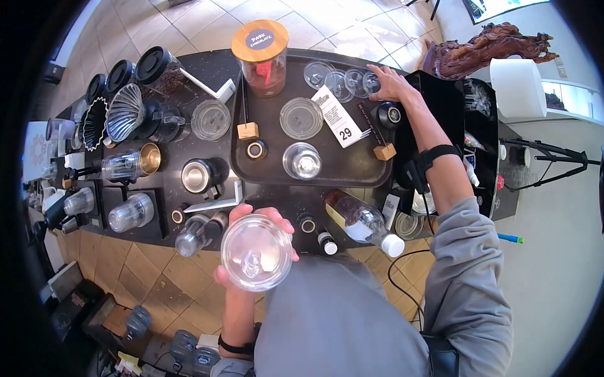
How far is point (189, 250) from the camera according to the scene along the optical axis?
0.385 meters

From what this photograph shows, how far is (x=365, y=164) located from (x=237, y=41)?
1.500 feet

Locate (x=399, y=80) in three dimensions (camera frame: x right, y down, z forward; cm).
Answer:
(23.3, -26.7, 38.0)

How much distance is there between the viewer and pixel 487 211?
0.465 metres

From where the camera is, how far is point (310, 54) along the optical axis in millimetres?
469

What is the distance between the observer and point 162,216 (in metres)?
0.481

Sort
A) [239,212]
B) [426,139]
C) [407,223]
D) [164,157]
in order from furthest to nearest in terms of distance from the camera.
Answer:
[407,223] > [164,157] > [426,139] > [239,212]

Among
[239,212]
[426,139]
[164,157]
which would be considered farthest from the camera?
[164,157]

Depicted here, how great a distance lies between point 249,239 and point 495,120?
71.3 cm

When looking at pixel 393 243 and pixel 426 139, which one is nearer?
pixel 393 243

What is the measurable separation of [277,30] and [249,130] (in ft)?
0.770

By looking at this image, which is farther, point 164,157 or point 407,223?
point 407,223

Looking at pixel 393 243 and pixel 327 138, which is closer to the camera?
pixel 393 243

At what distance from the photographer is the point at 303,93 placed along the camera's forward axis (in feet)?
1.535

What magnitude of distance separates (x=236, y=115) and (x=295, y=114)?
0.502 feet

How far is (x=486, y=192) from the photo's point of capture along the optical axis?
449mm

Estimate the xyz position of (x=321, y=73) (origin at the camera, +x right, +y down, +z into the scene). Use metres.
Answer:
(0.048, -0.317, 0.468)

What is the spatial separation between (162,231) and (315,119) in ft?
1.847

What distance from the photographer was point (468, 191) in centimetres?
23.0

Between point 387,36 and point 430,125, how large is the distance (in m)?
1.680

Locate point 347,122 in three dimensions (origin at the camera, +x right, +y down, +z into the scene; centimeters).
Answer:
(10.8, -16.2, 44.9)

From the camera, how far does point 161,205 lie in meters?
0.476

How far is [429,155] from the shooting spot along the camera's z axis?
0.927ft
